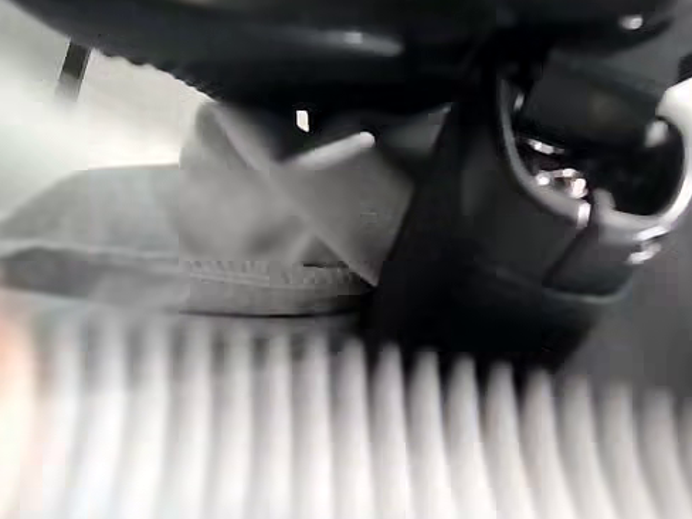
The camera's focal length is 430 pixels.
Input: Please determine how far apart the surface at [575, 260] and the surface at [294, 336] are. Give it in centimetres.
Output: 7.7 cm
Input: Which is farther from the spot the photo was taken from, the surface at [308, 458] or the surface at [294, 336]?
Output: the surface at [294, 336]
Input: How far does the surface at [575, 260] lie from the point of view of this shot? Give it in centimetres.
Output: 6.3 cm
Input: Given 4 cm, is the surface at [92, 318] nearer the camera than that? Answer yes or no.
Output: no
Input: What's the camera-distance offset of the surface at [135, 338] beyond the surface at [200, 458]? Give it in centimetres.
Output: 2.9 cm
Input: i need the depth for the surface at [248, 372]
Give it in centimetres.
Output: 10.0 cm
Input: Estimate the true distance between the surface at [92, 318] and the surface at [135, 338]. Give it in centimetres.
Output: 1.5 cm
